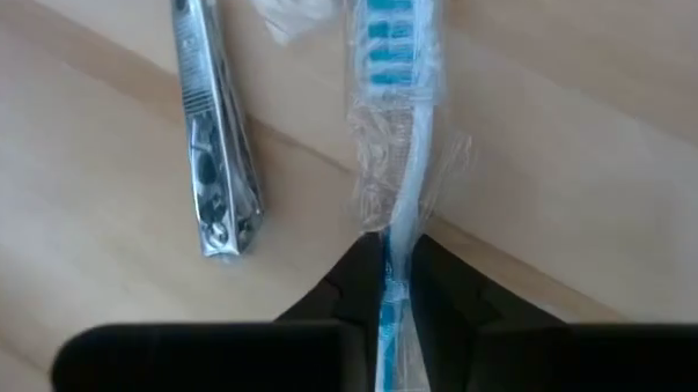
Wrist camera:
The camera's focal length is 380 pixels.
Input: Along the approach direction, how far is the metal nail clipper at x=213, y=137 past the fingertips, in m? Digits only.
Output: 0.008
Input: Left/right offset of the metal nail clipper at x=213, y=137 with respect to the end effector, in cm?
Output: left 5.2
